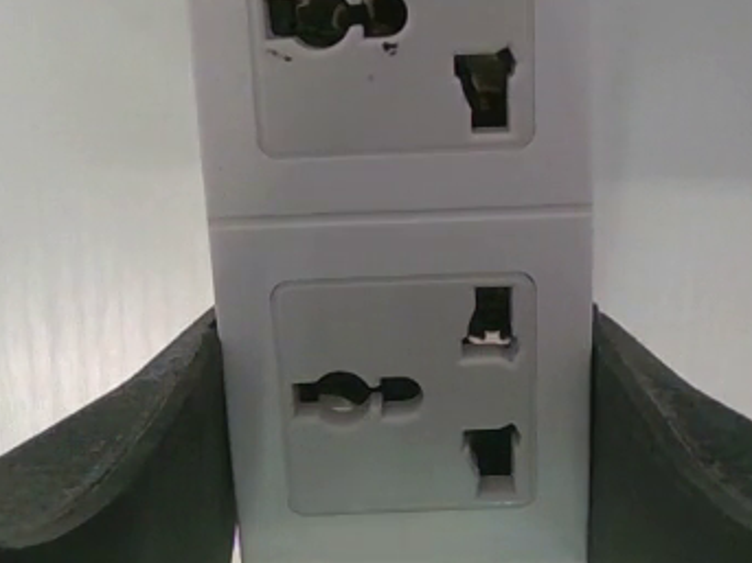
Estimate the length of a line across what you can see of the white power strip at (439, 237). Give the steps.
Actual size ≈ 4.7 cm
Opposite edges: (211, 237), (590, 237)
Apparent size = 590 - 211 = 379 px
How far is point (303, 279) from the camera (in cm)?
11.7
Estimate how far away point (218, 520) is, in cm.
12.0
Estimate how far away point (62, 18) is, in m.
0.17
